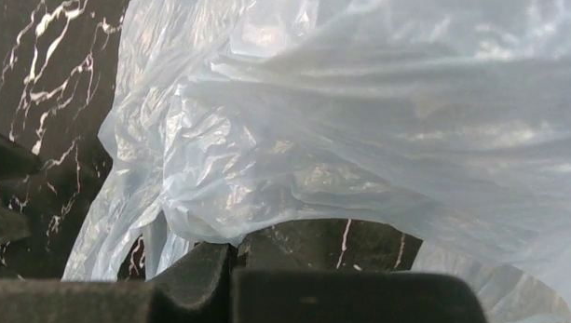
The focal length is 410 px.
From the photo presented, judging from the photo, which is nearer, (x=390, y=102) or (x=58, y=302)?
(x=58, y=302)

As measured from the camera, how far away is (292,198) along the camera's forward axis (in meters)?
0.178

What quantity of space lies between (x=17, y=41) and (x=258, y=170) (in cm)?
30.2

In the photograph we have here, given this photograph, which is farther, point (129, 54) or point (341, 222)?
point (129, 54)

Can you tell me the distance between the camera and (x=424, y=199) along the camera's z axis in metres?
0.181

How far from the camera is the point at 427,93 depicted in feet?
0.591

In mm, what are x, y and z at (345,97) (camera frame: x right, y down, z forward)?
(27, -29, 185)

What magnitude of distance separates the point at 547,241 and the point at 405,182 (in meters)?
0.062

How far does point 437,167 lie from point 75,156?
0.829 feet

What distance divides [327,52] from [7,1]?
0.339m

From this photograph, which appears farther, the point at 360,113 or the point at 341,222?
the point at 341,222

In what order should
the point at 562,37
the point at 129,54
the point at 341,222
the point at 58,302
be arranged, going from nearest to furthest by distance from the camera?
the point at 58,302 < the point at 562,37 < the point at 341,222 < the point at 129,54

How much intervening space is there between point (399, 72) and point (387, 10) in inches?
1.10

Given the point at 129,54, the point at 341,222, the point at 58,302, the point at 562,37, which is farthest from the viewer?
the point at 129,54

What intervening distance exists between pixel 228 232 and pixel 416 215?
102mm

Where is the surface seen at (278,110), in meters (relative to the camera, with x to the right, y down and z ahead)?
(-0.003, -0.024, 0.187)

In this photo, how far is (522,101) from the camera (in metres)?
0.176

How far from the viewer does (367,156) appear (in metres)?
0.183

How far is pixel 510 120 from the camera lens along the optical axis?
17.7cm

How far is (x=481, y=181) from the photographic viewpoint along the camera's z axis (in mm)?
176

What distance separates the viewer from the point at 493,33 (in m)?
0.178

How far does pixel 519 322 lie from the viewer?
17.8 centimetres

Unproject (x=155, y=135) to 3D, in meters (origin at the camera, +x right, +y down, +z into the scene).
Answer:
(-0.080, -0.016, 0.245)
